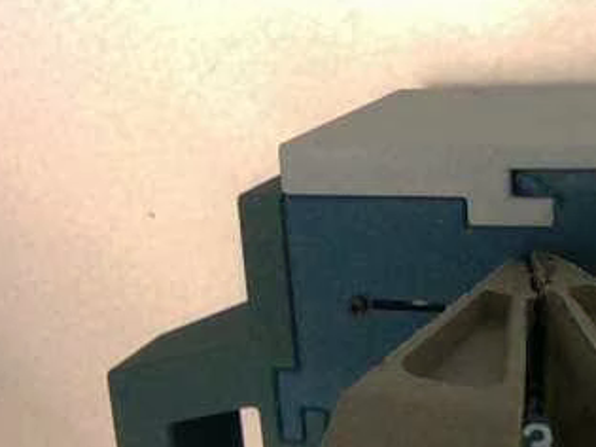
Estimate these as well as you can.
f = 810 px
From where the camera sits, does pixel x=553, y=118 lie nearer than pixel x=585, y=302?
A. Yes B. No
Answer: B.
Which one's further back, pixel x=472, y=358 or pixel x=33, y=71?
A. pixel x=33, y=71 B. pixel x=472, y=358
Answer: A.
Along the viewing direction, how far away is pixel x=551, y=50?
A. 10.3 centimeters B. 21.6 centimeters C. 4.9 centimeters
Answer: B.
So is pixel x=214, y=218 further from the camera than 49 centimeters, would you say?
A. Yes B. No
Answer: B.
